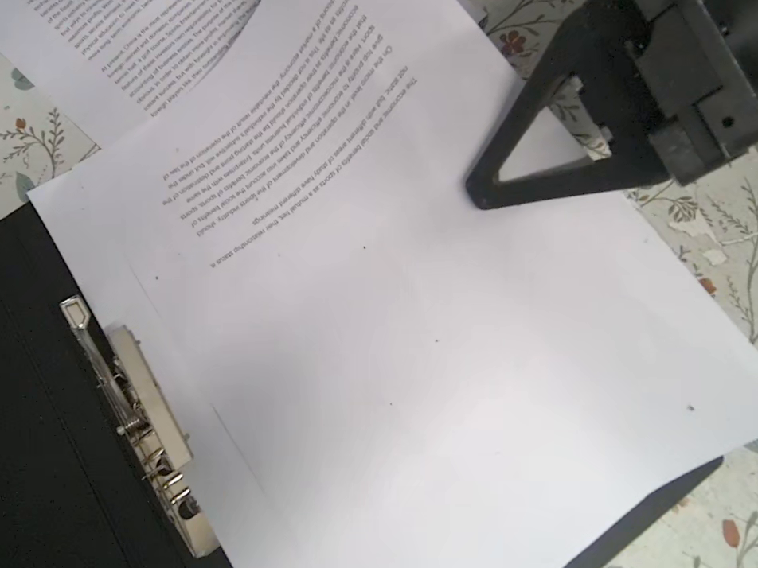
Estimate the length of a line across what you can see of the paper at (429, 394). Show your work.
True size ≈ 29.9 cm
Edge pixels: (197, 87), (560, 567)
Apparent size = sqrt((560 - 197)^2 + (567 - 87)^2) = 602 px
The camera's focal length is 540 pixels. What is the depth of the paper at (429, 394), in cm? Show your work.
Distance = focal length * true size / apparent size = 540 * 29.9 / 602 = 26.8 cm
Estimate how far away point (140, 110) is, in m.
0.32
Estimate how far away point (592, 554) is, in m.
0.24
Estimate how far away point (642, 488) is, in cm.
24.8
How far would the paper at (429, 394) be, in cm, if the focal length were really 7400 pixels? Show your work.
Distance = focal length * true size / apparent size = 7400 * 29.9 / 602 = 367.5 cm
